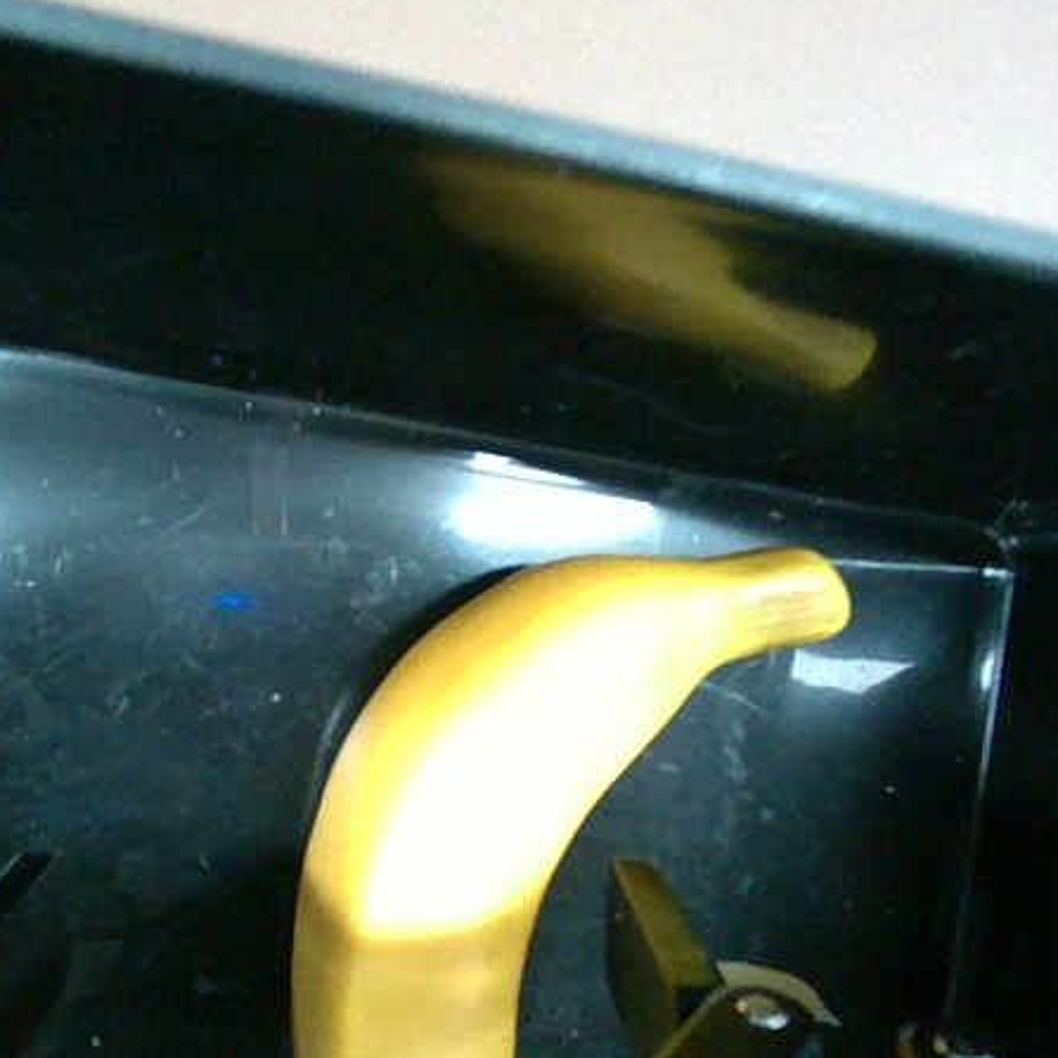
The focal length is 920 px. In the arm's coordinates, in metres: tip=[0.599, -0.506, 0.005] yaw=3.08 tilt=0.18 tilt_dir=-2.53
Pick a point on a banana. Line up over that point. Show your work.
Banana: pixel (507, 720)
Spot straight below the gripper: (338, 910)
Gap right in the picture: about 0.025 m
Gap up in the picture: about 0.038 m
Picture right, in the arm's axes = (cos(yaw), sin(yaw)) = (cos(3.08), sin(3.08)) = (-0.998, 0.062)
Picture up, in the arm's axes = (-sin(yaw), cos(yaw)) = (-0.062, -0.998)
Move = gap right * picture right + gap up * picture up = 0.025 * (-0.998, 0.062) + 0.038 * (-0.062, -0.998) = (-0.027, -0.036) m
New position = tip + move = (0.599, -0.506) + (-0.027, -0.036) = (0.572, -0.542) m
Distance to move = sqrt((-0.027)^2 + (-0.036)^2) = 0.045 m
Lined up before moving (within 0.02 m)? 0.045 >= 0.02, so no
